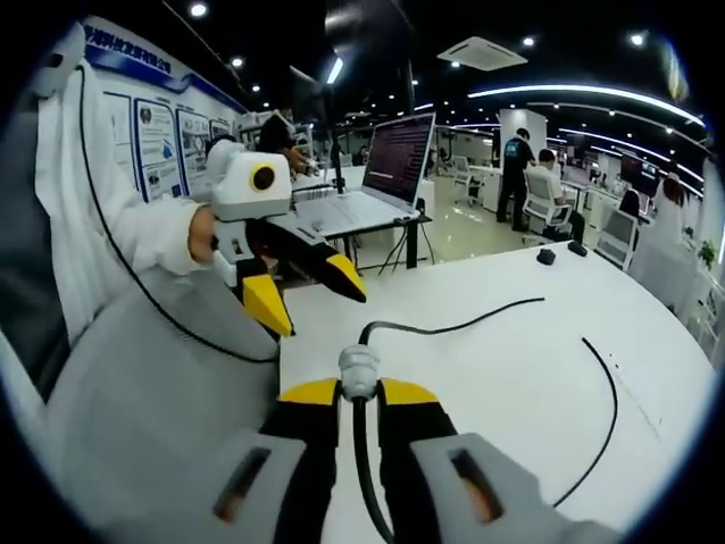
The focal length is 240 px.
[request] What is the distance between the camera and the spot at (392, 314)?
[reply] 18.6 inches
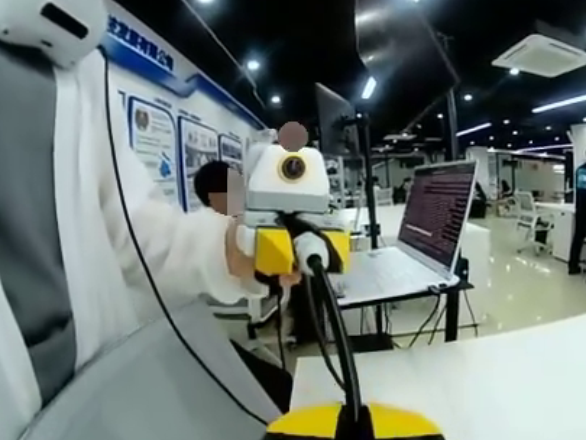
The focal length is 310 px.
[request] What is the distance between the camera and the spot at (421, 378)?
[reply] 17.9 inches
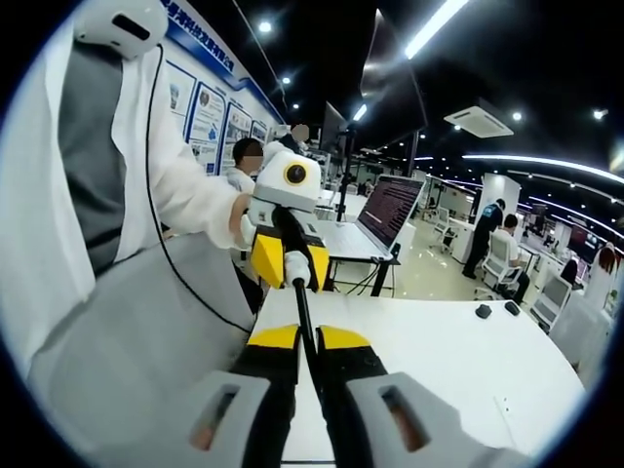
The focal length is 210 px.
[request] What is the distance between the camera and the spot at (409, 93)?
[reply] 14.1 inches
